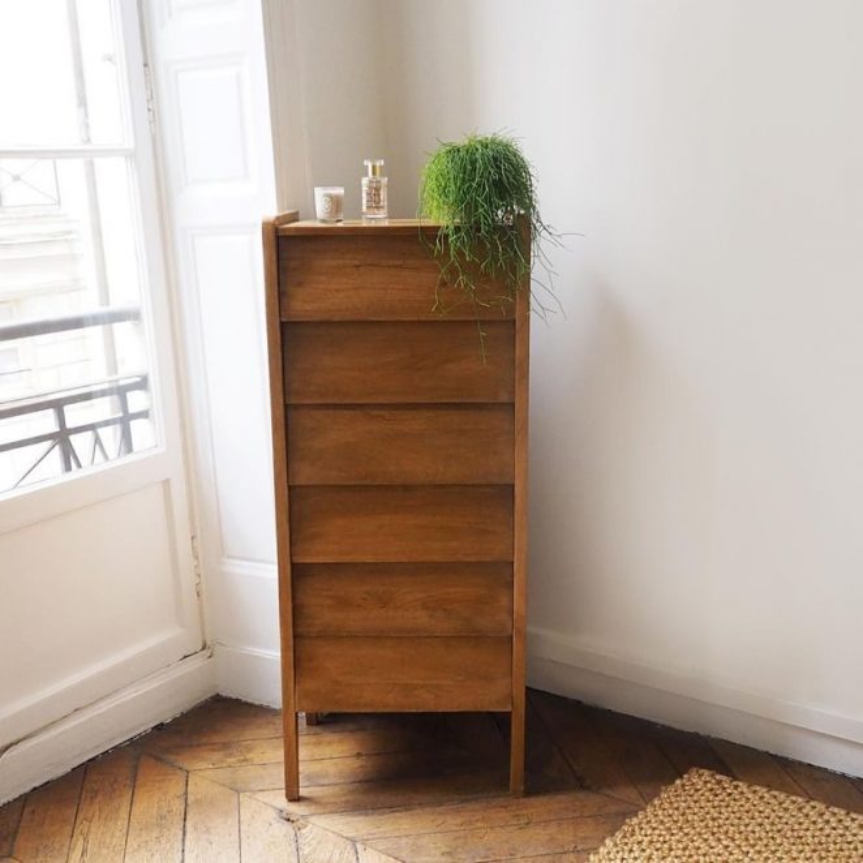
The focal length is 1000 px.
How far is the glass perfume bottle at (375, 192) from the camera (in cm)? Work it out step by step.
Endpoints: (374, 159), (374, 219)
Physical size ~ 12.2 cm
Size in the image = 219 - 159 = 60 px
Depth = focal length * physical size / size in the image = 1000 * 12.2 / 60 = 203.3 cm
